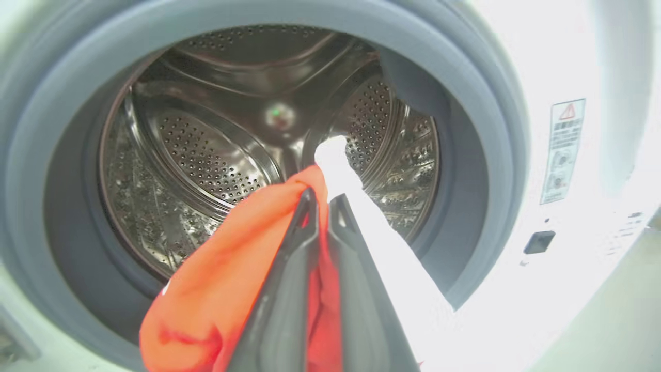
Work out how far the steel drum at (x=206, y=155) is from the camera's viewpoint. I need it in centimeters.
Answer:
53.3 centimeters
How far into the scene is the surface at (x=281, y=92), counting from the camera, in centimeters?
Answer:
47.8 centimeters
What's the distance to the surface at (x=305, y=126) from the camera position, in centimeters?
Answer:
52.2 centimeters
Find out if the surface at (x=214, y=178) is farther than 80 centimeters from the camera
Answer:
no
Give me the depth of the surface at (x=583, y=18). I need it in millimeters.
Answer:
124 millimeters
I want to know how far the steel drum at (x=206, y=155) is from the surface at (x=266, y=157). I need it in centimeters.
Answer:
12.6 centimeters
